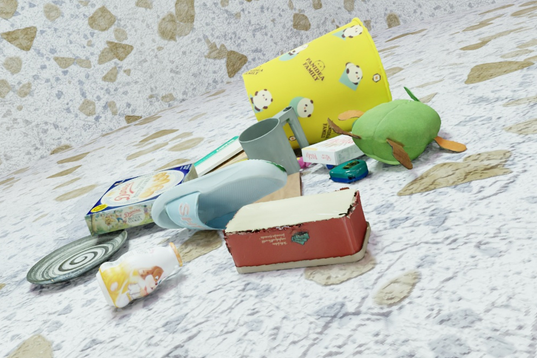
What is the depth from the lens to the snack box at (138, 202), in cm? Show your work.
Edges: (96, 202), (197, 177)
True span across the line of sight ≈ 20.1 cm
Apparent span = √((197 - 96)² + (202 - 177)²) = 104 px
Focal length ≈ 500 px
Depth = focal length · true span / apparent span = 500 · 20.1 / 104 = 96.6 cm
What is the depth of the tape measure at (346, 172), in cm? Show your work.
Edges: (330, 178), (367, 165)
True span across the line of sight ≈ 6.4 cm
Apparent span = √((367 - 330)² + (178 - 165)²) = 39 px
Depth = focal length · true span / apparent span = 500 · 6.4 / 39 = 82.1 cm
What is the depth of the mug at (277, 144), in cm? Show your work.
Edges: (248, 158), (303, 130)
True span across the line of sight ≈ 11.3 cm
Apparent span = √((303 - 248)² + (158 - 130)²) = 62 px
Depth = focal length · true span / apparent span = 500 · 11.3 / 62 = 91.1 cm
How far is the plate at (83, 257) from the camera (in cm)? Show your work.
Edges: (29, 282), (127, 233)
True span across the line of sight ≈ 18.9 cm
Apparent span = √((127 - 29)² + (282 - 233)²) = 110 px
Depth = focal length · true span / apparent span = 500 · 18.9 / 110 = 85.9 cm
